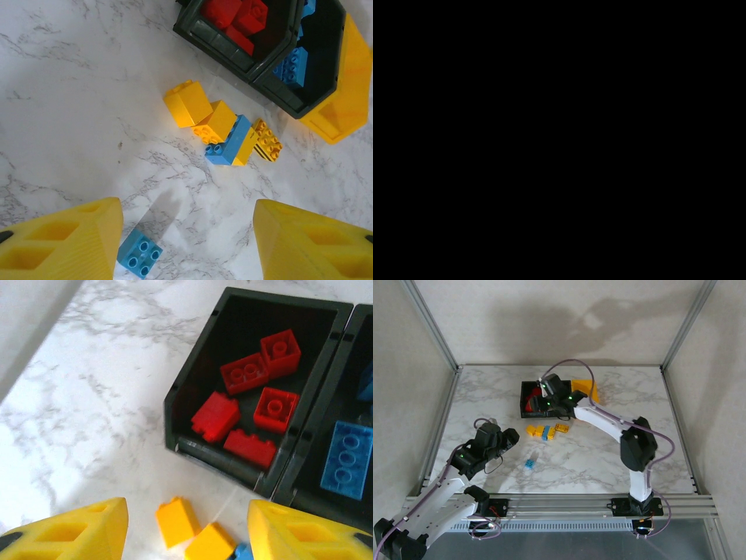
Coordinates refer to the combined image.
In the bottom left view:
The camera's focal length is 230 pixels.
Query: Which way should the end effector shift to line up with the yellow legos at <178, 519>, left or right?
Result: left
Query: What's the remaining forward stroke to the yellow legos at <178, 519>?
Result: 9.9 centimeters
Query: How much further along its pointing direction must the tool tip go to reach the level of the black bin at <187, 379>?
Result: 15.3 centimeters
